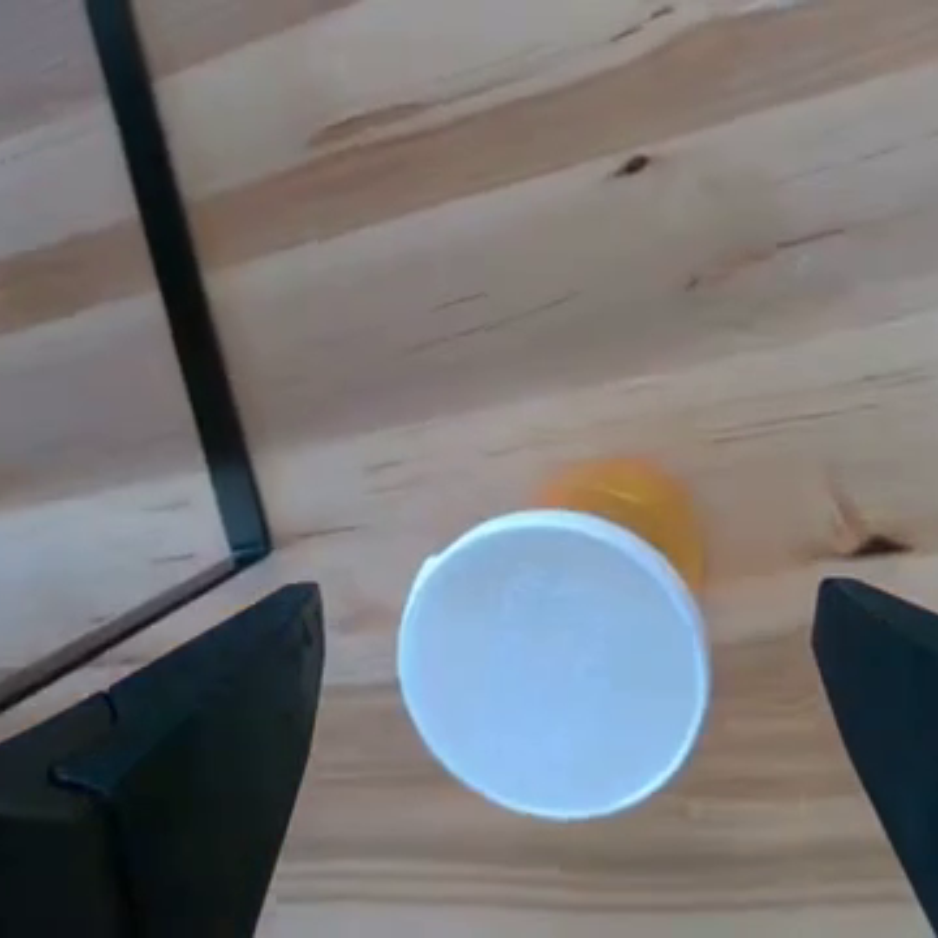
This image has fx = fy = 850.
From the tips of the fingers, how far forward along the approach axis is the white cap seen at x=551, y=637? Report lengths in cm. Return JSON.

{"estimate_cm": 0.8}

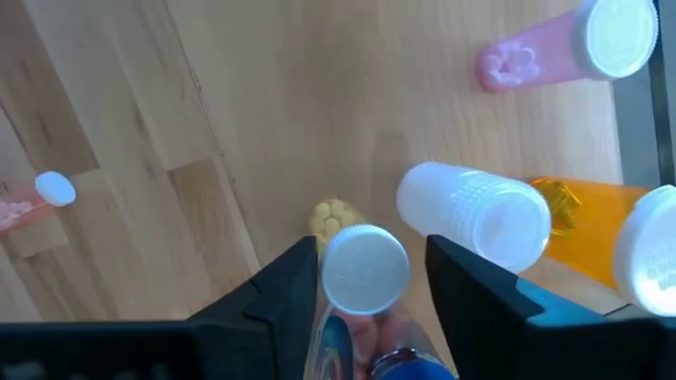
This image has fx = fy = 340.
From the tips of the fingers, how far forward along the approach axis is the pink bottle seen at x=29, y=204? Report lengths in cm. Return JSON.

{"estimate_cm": 14.5}

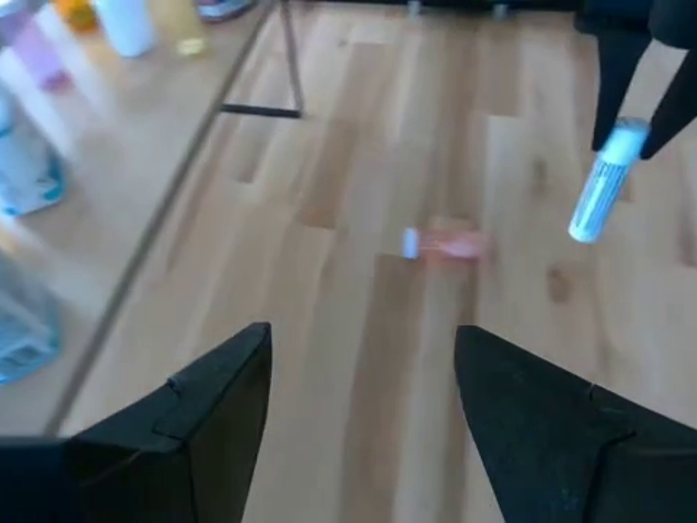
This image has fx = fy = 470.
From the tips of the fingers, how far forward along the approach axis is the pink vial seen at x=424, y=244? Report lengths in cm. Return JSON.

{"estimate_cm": 30.4}

